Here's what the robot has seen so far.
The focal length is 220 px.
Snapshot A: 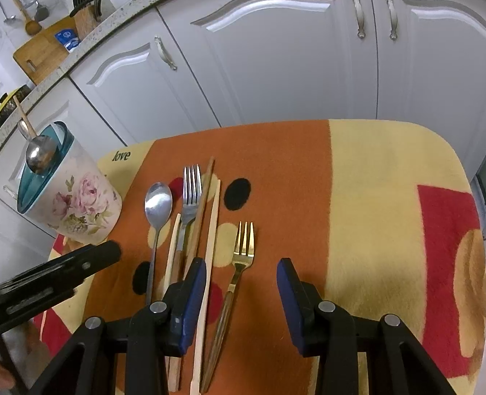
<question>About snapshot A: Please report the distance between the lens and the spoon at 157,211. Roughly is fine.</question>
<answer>The scene depth at the spoon at 157,211 is 22 cm.</answer>
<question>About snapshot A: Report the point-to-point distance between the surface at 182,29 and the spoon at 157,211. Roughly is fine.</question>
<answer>The estimated distance from the spoon at 157,211 to the surface at 182,29 is 44 cm.</answer>
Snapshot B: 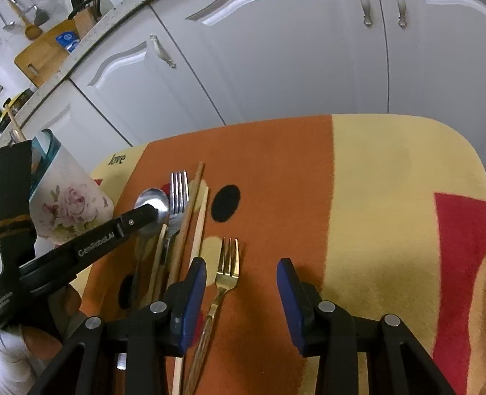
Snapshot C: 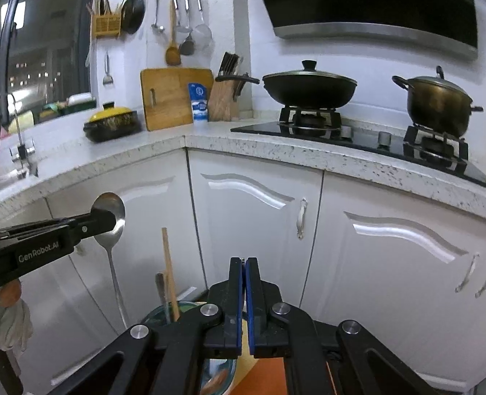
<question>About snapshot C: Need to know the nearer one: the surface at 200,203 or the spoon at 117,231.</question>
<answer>When the surface at 200,203 and the spoon at 117,231 are compared by distance to the camera, the closer is the spoon at 117,231.</answer>
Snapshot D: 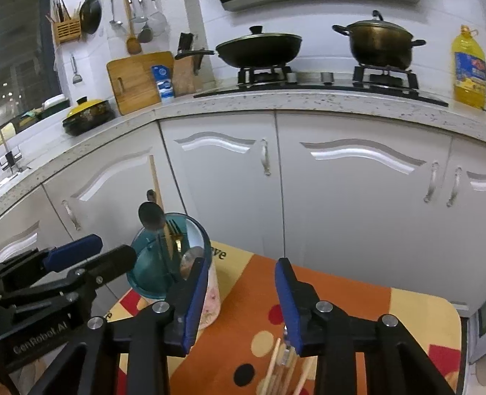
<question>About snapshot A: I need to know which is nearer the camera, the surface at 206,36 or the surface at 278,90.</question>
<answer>Of the surface at 206,36 and the surface at 278,90, the lower depth value goes to the surface at 206,36.</answer>
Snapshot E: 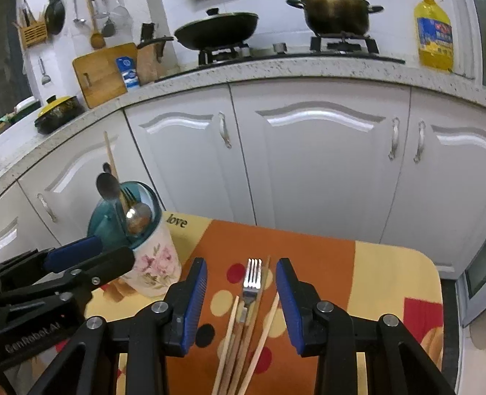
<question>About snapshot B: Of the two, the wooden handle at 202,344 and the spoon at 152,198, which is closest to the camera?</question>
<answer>Measured from the camera, the closer of the wooden handle at 202,344 and the spoon at 152,198 is the wooden handle.</answer>
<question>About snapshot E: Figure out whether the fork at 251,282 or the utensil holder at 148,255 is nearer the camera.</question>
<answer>Out of the utensil holder at 148,255 and the fork at 251,282, closest to the camera is the utensil holder.</answer>
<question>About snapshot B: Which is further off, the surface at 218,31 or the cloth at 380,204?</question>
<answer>When the surface at 218,31 and the cloth at 380,204 are compared by camera distance, the farther is the surface at 218,31.</answer>
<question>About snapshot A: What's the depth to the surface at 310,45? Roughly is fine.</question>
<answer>The surface at 310,45 lies at roughly 38 cm from the camera.</answer>
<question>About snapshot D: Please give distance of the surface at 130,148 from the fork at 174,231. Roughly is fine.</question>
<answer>The distance separating the surface at 130,148 and the fork at 174,231 is roughly 50 cm.</answer>
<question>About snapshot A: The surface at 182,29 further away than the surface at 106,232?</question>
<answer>Yes</answer>
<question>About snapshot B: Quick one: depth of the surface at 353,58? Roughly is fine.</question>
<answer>The surface at 353,58 sits 35 cm from the camera.</answer>
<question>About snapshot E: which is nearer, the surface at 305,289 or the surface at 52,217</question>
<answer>Comparing the surface at 305,289 with the surface at 52,217, the nearer to the camera is the surface at 305,289.</answer>
